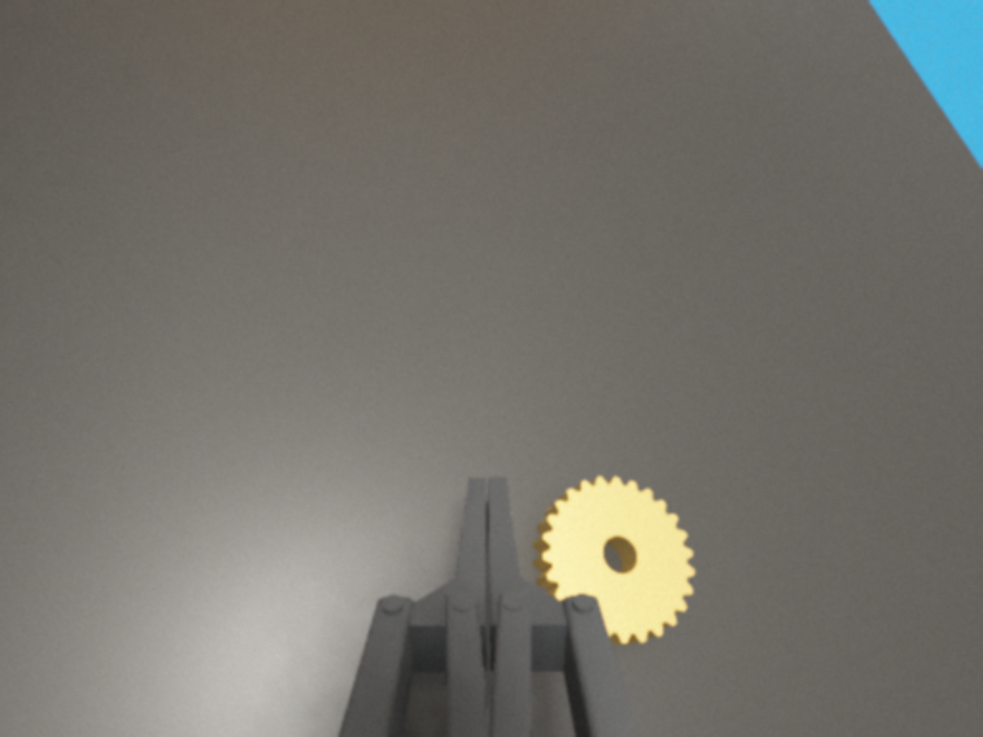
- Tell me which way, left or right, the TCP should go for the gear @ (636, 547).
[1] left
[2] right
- 2
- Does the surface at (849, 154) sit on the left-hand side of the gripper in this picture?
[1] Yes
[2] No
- 2
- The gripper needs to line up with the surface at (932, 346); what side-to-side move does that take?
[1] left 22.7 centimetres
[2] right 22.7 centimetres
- 2
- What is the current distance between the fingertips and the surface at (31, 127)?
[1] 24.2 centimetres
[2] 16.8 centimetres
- 1
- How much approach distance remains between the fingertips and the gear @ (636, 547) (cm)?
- 1.1 centimetres
